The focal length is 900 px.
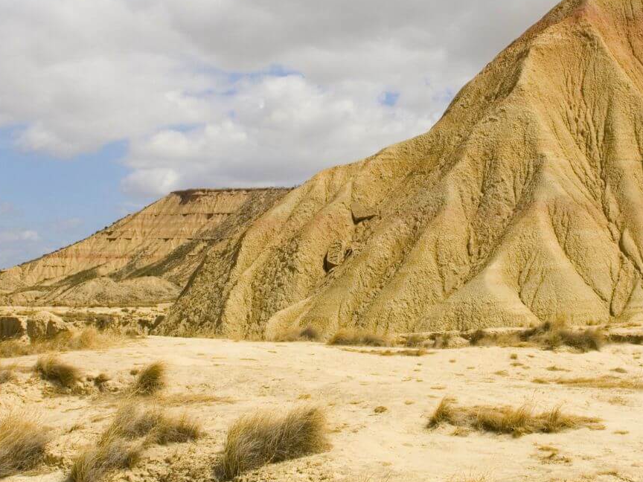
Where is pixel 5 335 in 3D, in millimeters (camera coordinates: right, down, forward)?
(-11678, 3434, 34317)

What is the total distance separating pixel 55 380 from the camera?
1230 cm

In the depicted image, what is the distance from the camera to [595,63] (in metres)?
43.8

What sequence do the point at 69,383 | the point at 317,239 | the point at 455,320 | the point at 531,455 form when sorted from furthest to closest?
the point at 317,239 → the point at 455,320 → the point at 69,383 → the point at 531,455

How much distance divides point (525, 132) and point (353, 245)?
9.50 meters

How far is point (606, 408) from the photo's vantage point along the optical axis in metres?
11.1

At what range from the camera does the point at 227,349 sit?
16.6 metres

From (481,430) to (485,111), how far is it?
117ft

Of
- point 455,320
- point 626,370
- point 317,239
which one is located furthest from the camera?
point 317,239

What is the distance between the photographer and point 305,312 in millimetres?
36875

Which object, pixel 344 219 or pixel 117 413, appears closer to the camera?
pixel 117 413

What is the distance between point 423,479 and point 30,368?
22.1 ft

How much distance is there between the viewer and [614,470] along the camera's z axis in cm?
796

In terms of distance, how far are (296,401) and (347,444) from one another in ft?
6.77

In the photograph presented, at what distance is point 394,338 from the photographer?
25373mm

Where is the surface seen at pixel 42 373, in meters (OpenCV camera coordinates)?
(-3.71, 1.76, 12.39)

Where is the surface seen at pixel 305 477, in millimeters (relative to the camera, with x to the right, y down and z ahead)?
(-129, 2069, 8092)

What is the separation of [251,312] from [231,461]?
30.4 m

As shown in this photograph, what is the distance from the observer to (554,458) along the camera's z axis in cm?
845

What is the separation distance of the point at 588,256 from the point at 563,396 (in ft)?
81.3

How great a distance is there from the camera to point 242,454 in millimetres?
8576

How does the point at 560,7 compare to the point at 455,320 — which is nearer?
the point at 455,320

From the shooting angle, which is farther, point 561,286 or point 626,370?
point 561,286
